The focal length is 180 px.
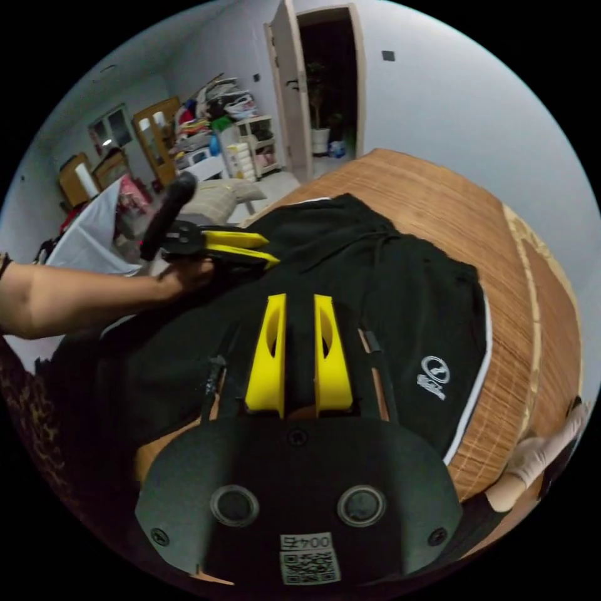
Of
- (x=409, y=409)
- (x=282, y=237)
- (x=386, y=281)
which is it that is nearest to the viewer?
(x=409, y=409)

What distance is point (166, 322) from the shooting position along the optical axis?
316mm

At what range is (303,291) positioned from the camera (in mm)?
307

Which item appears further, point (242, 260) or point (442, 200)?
point (442, 200)

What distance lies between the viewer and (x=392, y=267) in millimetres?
296

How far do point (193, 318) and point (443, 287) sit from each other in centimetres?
50.1

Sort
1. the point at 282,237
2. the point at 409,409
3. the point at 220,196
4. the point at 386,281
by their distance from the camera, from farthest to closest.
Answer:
1. the point at 220,196
2. the point at 282,237
3. the point at 386,281
4. the point at 409,409

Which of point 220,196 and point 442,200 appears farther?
point 220,196

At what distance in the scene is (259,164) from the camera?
212.8 centimetres

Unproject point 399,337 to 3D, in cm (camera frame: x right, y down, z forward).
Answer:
(16.1, 5.1, 25.9)

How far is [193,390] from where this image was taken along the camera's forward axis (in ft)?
0.813

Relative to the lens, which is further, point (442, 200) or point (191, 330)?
point (442, 200)

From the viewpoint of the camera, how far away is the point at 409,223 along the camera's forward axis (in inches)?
16.60

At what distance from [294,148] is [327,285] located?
272.3 cm

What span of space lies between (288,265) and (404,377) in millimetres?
290

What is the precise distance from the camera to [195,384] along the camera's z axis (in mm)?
253

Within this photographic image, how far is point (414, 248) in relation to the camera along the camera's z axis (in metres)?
0.315

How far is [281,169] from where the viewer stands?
2425 millimetres

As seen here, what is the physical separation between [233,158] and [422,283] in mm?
2987

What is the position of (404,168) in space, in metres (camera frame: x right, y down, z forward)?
(0.540, -0.721, 0.657)

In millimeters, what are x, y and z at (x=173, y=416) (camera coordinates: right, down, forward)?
(-231, 198, 227)

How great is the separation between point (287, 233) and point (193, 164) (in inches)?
109.52

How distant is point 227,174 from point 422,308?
10.600 ft
